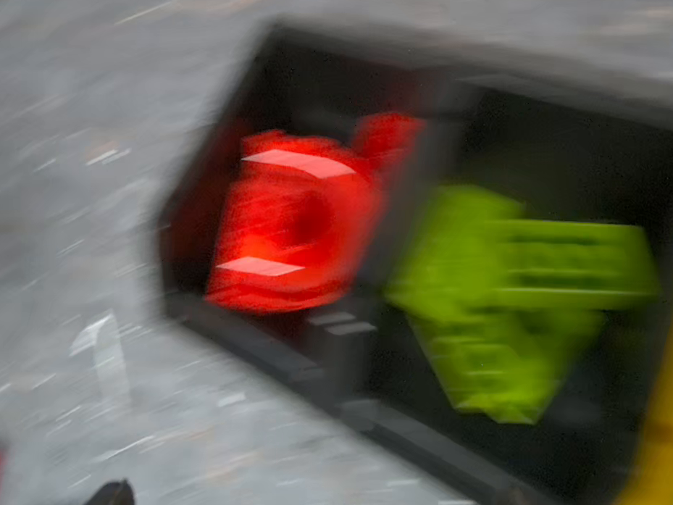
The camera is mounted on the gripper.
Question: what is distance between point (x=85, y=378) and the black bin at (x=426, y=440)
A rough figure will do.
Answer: 23cm

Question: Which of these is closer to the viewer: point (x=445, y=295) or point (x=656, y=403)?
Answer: point (x=656, y=403)

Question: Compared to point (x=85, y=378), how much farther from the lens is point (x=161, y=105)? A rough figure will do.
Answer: 7cm

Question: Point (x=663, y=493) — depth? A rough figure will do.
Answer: 17cm

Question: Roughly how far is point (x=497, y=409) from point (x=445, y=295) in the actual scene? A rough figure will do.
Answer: 6cm

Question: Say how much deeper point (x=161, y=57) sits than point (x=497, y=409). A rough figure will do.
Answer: 17cm

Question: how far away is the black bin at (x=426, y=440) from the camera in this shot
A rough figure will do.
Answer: 22cm

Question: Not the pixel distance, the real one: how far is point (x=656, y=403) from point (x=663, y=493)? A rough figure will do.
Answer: 3cm

